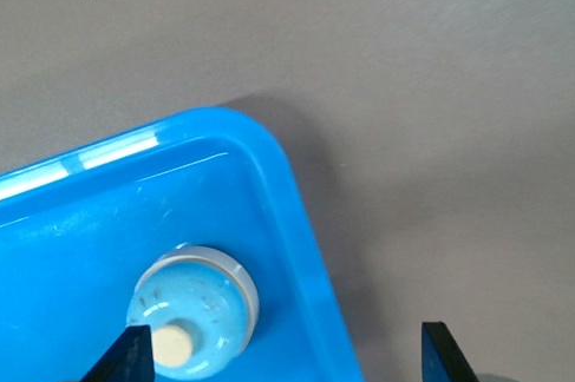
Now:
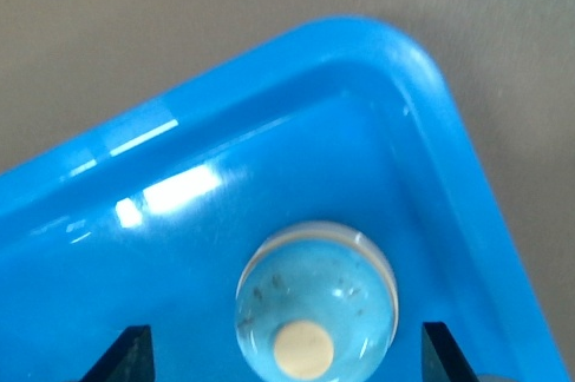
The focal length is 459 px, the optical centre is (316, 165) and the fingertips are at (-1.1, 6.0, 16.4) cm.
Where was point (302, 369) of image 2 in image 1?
[170, 360]
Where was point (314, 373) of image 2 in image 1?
[177, 363]
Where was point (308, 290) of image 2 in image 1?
[178, 302]
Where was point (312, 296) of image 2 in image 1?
[180, 307]
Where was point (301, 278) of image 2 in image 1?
[175, 293]
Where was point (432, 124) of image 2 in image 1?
[278, 194]
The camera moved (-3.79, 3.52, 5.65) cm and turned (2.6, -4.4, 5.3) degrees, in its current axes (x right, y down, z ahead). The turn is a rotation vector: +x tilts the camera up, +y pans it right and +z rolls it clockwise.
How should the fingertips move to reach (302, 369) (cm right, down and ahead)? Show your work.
Same point in image 1: (170, 360)
Lens distortion: small
With the camera's turn undone = (170, 360) rotated by (-2.6, 4.4, -5.3) degrees = (225, 392)
Disparity in x = 225 - 302 = -77 px
Pixels from centre = 225 - 316 = -91 px
Depth = (focal length × move right - pixels from centre × move ahead) / disparity = (459 × (-3.79) - (-91) × 5.65) / (-77) = (-1739.61 - (-514.15)) / (-77) = -1225.46 / (-77) = 15.9 cm
Right of the camera = (x - centre x) × depth / focal length = (302 - 316) × 15.9 / 459 = -0.5 cm
Down from the camera = (y - centre y) × depth / focal length = (369 - 165) × 15.9 / 459 = 7.1 cm
From the fingertips = (right, down, depth) - fingertips = (-0.5, 7.1, 15.9) - (-1.1, 6.0, 16.4) = (0.6, 1.1, -0.5) cm
Would closing now pinch that exact spot? maybe
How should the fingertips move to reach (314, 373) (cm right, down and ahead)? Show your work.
Same point in image 1: (177, 363)
Lens distortion: small
With the camera's turn undone = (177, 363) rotated by (-2.6, 4.4, -5.3) degrees = (232, 395)
Disparity in x = 232 - 314 = -82 px
Pixels from centre = 232 - 316 = -84 px
Depth = (focal length × move right - pixels from centre × move ahead) / disparity = (459 × (-3.79) - (-84) × 5.65) / (-82) = (-1739.61 - (-474.6)) / (-82) = -1265.01 / (-82) = 15.4 cm
Right of the camera = (x - centre x) × depth / focal length = (314 - 316) × 15.4 / 459 = -0.1 cm
Down from the camera = (y - centre y) × depth / focal length = (373 - 165) × 15.4 / 459 = 7.0 cm
From the fingertips = (right, down, depth) - fingertips = (-0.1, 7.0, 15.4) - (-1.1, 6.0, 16.4) = (1.0, 1.0, -1.0) cm
Would closing now pinch that exact spot? yes
